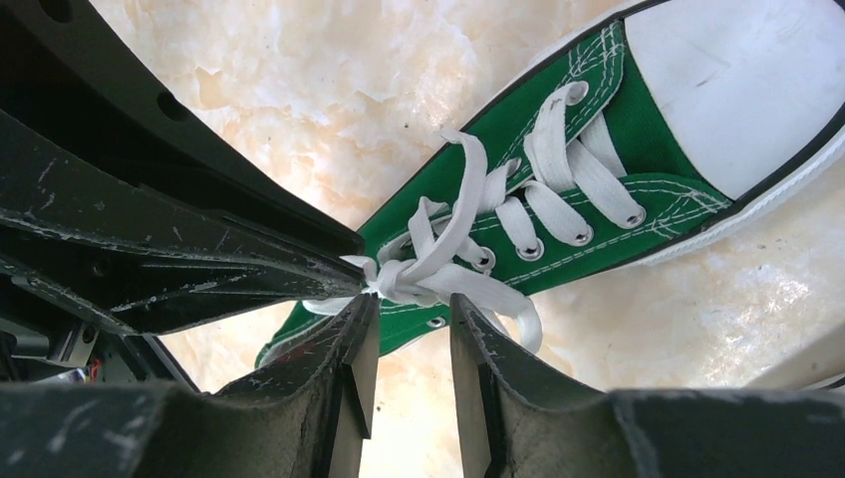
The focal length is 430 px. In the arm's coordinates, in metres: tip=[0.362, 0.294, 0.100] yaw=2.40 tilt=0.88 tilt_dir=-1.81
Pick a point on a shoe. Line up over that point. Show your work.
Shoe: at (664, 126)
Going straight down, the gripper lands at: (416, 298)
Error right in the picture ≈ 0.073 m
Error up in the picture ≈ 0.058 m
Picture right, in the arm's axes = (cos(yaw), sin(yaw)) = (cos(2.40), sin(2.40)) = (-0.737, 0.675)
Picture up, in the arm's axes = (-sin(yaw), cos(yaw)) = (-0.675, -0.737)
Move = error right * picture right + error up * picture up = 0.073 * (-0.737, 0.675) + 0.058 * (-0.675, -0.737) = (-0.093, 0.007) m
Goal = tip + move = (0.362, 0.294) + (-0.093, 0.007) = (0.269, 0.301) m
Length of the move = sqrt((-0.093)^2 + 0.007^2) = 0.093 m
Lined up already (within 0.02 m)? 0.093 >= 0.02, so no
